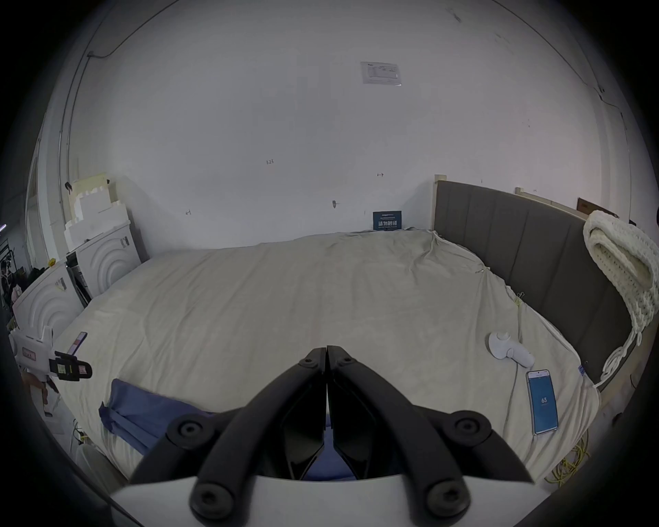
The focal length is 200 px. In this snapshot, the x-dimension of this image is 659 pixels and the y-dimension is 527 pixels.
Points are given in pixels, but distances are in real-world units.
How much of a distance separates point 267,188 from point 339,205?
1.392ft

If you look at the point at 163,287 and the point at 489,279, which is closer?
the point at 489,279

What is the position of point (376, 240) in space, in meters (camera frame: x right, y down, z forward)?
(0.228, -0.114, 0.931)

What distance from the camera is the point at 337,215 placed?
111.1 centimetres

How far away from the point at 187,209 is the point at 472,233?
1.61 metres

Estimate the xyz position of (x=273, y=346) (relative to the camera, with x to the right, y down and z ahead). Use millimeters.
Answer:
(-131, 191, 414)

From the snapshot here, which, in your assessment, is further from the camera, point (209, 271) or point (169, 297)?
point (209, 271)

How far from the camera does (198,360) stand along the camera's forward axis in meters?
0.36

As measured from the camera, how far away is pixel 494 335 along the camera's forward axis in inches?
12.44

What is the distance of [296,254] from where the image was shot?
87.4 cm

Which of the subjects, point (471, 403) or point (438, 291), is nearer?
point (471, 403)

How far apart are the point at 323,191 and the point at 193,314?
0.88m

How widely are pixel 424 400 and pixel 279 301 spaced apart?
45.6 centimetres

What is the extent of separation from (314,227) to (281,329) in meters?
0.78

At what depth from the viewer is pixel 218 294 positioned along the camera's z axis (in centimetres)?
61.4

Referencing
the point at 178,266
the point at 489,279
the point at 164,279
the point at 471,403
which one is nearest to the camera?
the point at 471,403

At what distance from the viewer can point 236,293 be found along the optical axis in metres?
0.62

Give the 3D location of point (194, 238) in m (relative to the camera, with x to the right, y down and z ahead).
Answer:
(-0.952, -0.181, 1.153)

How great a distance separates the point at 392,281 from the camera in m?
0.60

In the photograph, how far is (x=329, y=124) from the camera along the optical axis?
0.88 m

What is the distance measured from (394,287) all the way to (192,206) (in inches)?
50.96

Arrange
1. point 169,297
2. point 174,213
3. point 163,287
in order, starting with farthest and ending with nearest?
point 174,213 > point 163,287 > point 169,297

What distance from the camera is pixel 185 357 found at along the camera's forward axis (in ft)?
1.20
